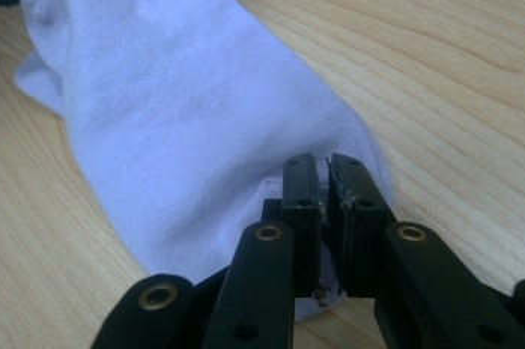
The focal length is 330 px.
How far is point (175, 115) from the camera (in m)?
0.10
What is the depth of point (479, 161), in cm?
11.5
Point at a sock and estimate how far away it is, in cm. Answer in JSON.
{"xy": [190, 101], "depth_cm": 10.0}
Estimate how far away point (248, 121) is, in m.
0.10
